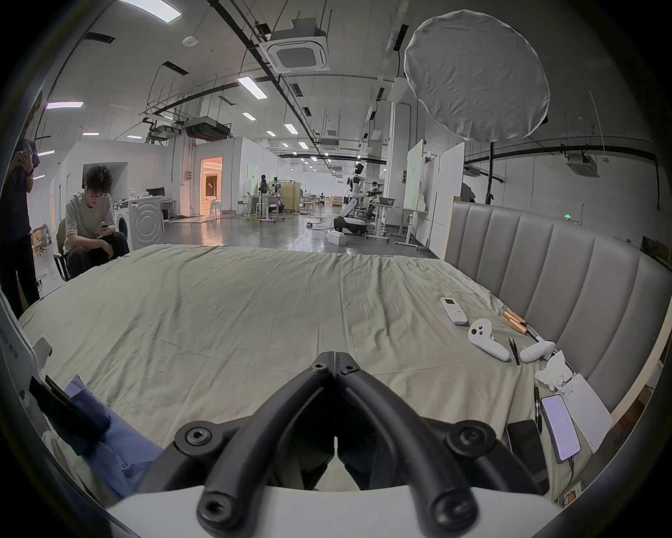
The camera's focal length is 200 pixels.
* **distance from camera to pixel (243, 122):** 5.54 metres
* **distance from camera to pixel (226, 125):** 5.25 metres
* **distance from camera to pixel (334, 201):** 6.40 metres
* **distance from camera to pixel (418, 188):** 3.37 metres
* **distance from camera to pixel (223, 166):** 5.68 metres
